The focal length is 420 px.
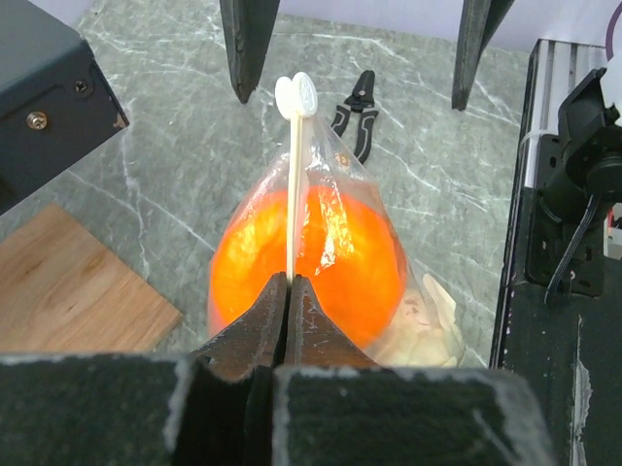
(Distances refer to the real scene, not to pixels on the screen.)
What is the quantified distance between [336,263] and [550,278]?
0.336m

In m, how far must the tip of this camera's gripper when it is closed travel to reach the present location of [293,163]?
0.043

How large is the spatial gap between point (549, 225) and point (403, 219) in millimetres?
149

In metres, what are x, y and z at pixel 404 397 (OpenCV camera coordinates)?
(0.007, 0.013, 0.032)

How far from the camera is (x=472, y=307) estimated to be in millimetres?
405

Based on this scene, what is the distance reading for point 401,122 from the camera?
0.532m

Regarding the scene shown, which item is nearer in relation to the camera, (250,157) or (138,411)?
(138,411)

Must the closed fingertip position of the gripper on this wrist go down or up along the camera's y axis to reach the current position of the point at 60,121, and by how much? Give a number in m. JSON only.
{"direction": "up", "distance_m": 0.061}

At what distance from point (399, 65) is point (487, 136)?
16.6 cm

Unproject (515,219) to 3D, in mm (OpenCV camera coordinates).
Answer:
(220, -14, 450)

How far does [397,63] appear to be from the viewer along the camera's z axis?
23.23 inches

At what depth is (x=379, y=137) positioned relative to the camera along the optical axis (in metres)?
0.522

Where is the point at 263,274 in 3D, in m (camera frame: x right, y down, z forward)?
(-0.018, 0.016, 0.159)

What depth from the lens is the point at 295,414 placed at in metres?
0.032

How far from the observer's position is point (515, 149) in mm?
501

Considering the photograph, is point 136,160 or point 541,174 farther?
point 136,160

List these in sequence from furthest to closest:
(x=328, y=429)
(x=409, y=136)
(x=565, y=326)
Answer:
(x=409, y=136), (x=565, y=326), (x=328, y=429)

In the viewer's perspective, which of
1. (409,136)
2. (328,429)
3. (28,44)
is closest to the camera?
(328,429)

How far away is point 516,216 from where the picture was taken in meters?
0.451

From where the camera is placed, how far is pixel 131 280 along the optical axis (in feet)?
1.399

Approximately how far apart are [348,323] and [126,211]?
15.82 inches

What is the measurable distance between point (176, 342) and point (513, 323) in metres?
0.322

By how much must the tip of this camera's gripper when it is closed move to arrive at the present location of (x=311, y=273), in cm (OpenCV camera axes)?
(0.6, -0.3, 0.8)

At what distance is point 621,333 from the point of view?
0.380 metres

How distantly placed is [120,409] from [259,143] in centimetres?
51.4

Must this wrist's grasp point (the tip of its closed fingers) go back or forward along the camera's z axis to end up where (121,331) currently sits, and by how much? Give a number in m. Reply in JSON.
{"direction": "forward", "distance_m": 0.250}

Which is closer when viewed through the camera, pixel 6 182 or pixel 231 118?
pixel 6 182
